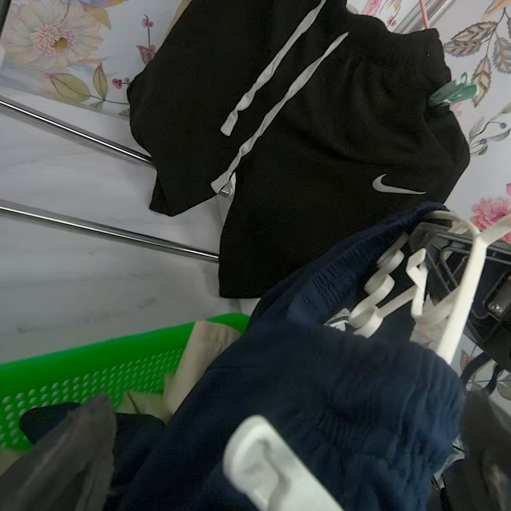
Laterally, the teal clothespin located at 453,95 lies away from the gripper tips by 18.6 centimeters right.
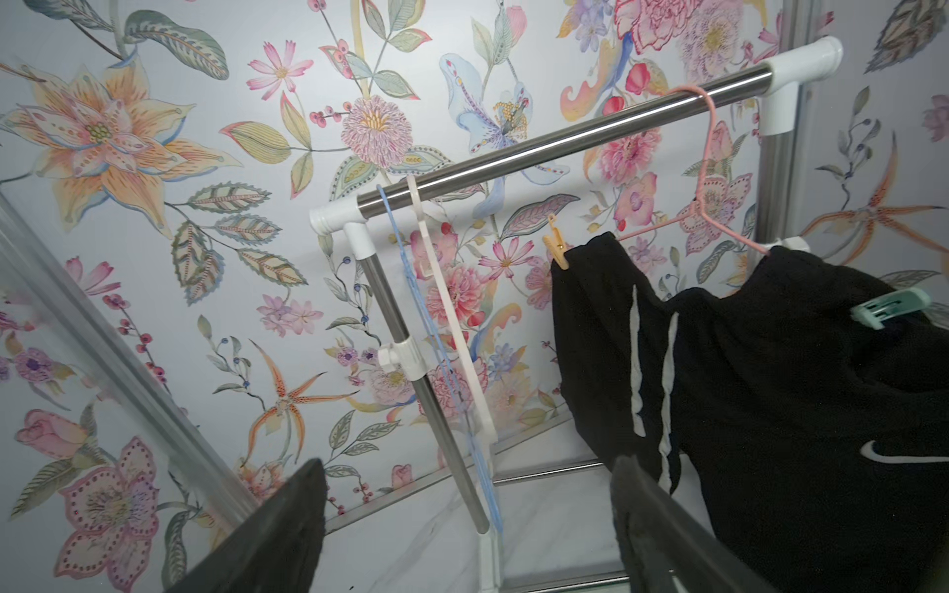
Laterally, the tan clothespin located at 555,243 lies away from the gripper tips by 12.4 centimeters right.
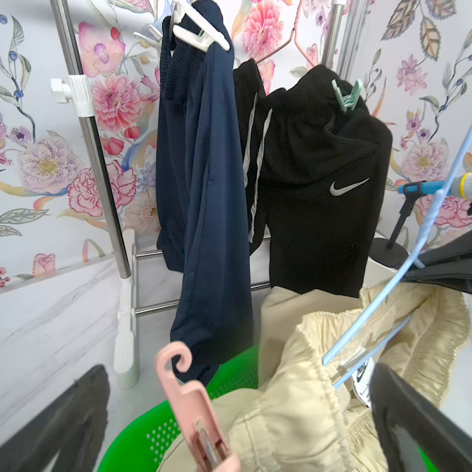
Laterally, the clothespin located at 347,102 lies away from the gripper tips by 15.0 centimeters right.
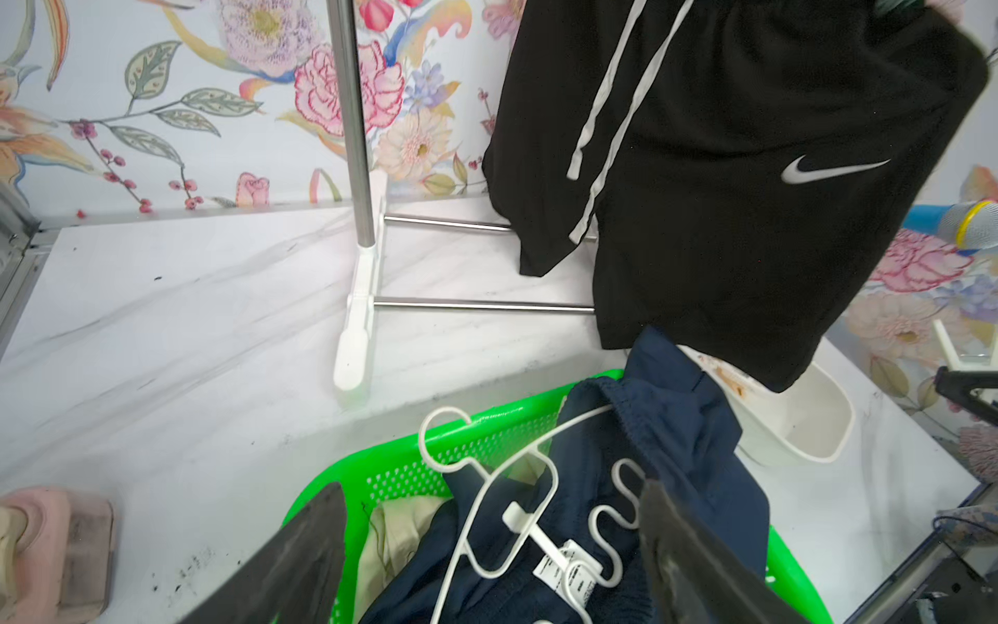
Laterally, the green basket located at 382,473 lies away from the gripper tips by 8.9 centimeters left.
